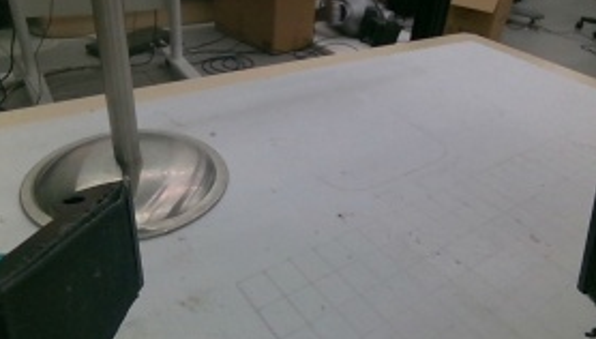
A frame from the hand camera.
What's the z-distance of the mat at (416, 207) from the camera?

Approximately 36.6 cm.

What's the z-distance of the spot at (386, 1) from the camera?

Approximately 323.4 cm.

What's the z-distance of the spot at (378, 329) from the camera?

Approximately 26.3 cm.

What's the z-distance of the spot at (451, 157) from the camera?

Approximately 43.5 cm.

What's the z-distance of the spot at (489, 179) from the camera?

Approximately 40.9 cm.

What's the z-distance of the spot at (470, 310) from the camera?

Approximately 28.0 cm.

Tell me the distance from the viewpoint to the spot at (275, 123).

Approximately 46.5 cm.

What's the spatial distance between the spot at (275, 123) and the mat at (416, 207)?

Approximately 17.1 cm.

